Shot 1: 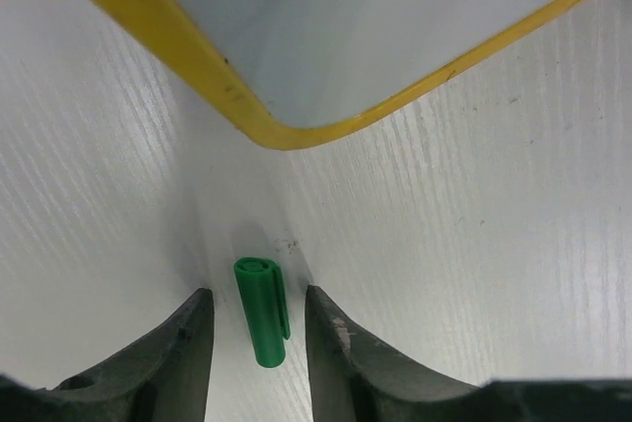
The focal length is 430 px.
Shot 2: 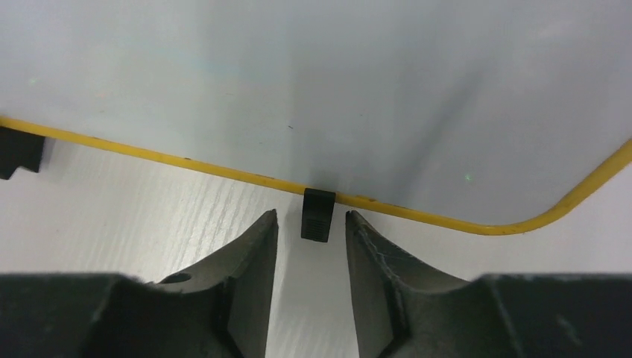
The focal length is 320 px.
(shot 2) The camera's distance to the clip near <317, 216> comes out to 14.6 cm.
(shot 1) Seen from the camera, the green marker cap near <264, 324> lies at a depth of 14.4 cm.
